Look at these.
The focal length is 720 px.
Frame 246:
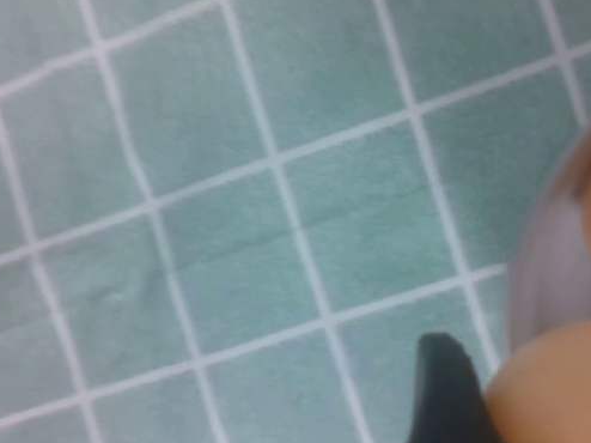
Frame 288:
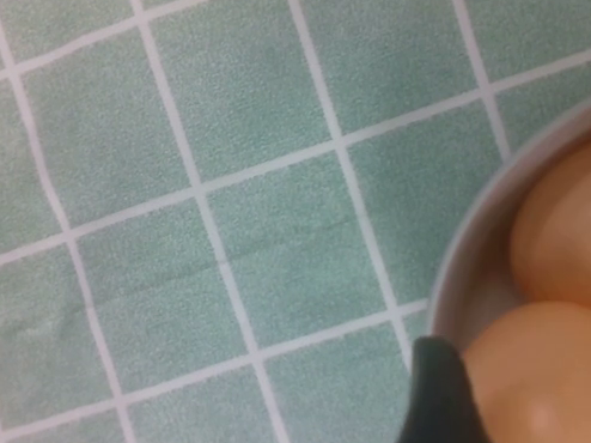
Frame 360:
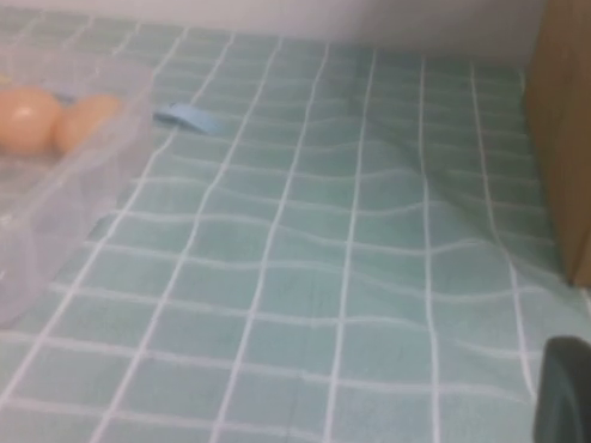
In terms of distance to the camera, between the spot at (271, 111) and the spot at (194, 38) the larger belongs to the spot at (194, 38).
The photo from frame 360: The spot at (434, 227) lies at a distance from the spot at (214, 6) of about 413 mm.
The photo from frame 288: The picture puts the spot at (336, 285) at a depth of 200 mm.
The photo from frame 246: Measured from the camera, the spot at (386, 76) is 206 mm away.
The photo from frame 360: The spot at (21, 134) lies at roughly 468 mm from the camera.
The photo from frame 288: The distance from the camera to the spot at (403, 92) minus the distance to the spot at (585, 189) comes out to 39 mm.
